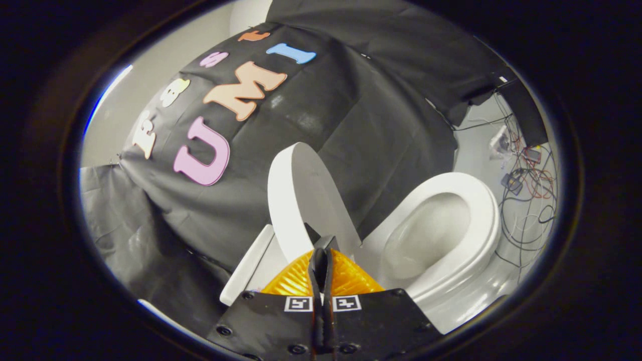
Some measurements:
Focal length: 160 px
Depth reading at the point at (205,128) in cm? Number only. 55.3
Estimate the true distance between the point at (415,130) and the point at (220,223). (Unit: cm) Number only. 109.5
Distance from the point at (369,71) to the point at (420,135) in cm? Number only. 49.7
Give me the range from the camera to the point at (387,197). (Unit: cm) Number only. 72.5
Find the depth of the point at (369,71). (Unit: cm) Number only. 67.0
